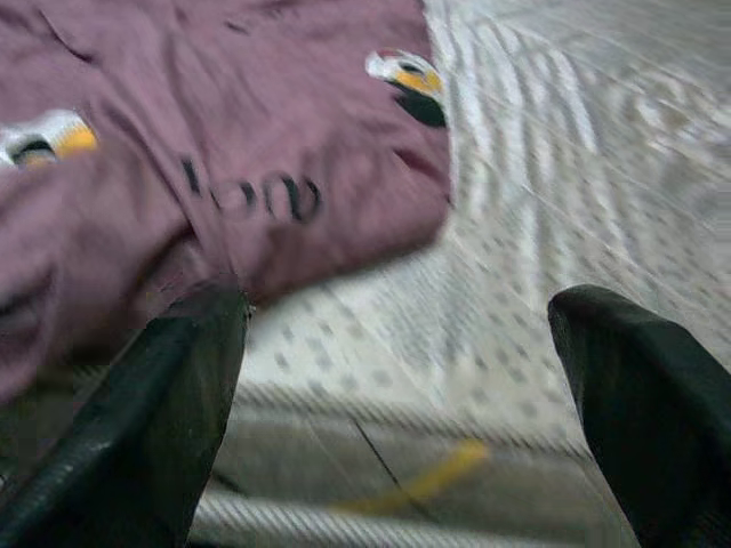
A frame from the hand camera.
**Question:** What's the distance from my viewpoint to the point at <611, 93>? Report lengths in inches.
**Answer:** Approx. 21.2 inches.

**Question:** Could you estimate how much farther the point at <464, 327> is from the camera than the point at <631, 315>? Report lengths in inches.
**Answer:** Approx. 8.1 inches.

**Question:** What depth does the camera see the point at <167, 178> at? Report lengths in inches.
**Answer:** Approx. 8.3 inches.

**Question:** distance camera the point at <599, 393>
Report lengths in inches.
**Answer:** Approx. 3.3 inches.

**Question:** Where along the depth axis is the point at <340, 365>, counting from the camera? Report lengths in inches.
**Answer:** Approx. 10.0 inches.

